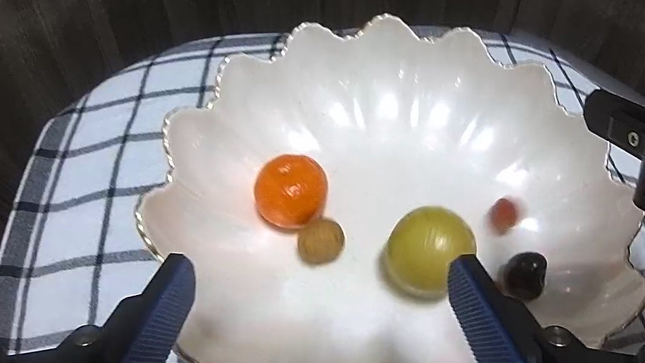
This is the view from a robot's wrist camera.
Suppose the dark cherry near [526, 274] is rotated so it points at the green apple. Does it then point left or right in the camera's view?
=> Left.
If you cut the photo in half but wanted to keep the green apple, which half would you keep, left or right?
=> Right.
